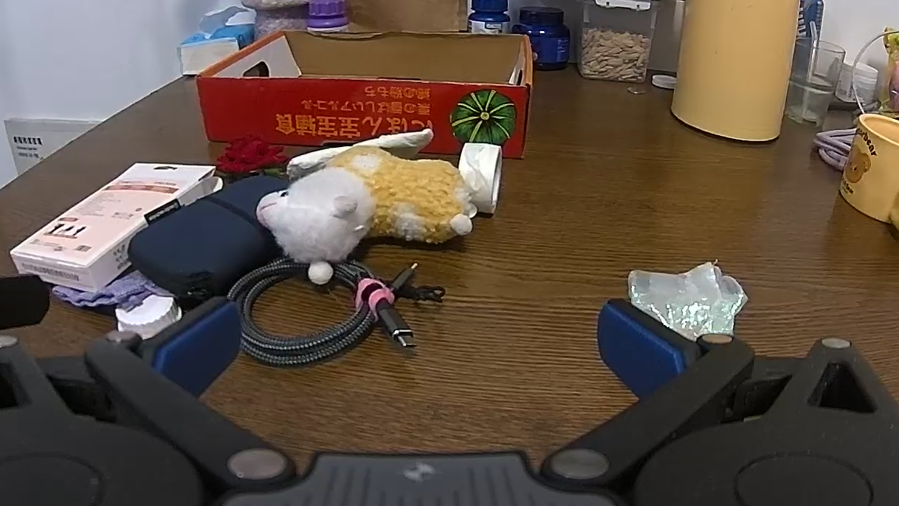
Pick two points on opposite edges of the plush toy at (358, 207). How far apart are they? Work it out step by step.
True span: about 12.5 cm
Opposite edges: (274, 236), (460, 173)
Span in the image = sqrt((460 - 274)^2 + (236 - 173)^2) = 196 px
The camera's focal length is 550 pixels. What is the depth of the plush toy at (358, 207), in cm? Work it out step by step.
Depth = focal length * true span / span in the image = 550 * 12.5 / 196 = 35.1 cm
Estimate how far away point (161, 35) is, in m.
0.946
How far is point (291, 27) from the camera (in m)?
0.780
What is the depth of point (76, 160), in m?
0.508
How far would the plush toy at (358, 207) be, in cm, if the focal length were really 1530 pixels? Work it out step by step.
Depth = focal length * true span / span in the image = 1530 * 12.5 / 196 = 97.6 cm
